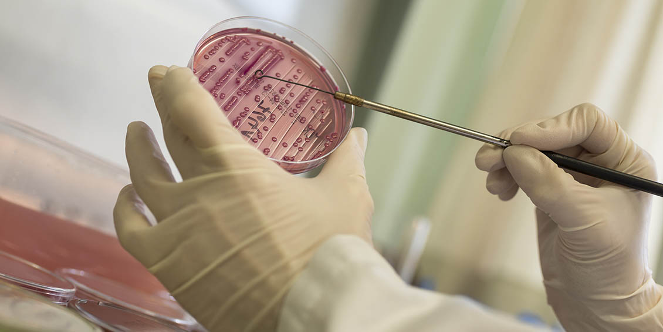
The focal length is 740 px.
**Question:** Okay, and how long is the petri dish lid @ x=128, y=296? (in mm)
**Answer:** about 85 mm

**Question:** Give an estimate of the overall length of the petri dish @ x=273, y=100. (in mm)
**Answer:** about 88 mm

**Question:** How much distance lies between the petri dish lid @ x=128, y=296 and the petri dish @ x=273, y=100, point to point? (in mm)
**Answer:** about 146 mm

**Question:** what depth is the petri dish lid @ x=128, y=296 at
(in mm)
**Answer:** about 419 mm

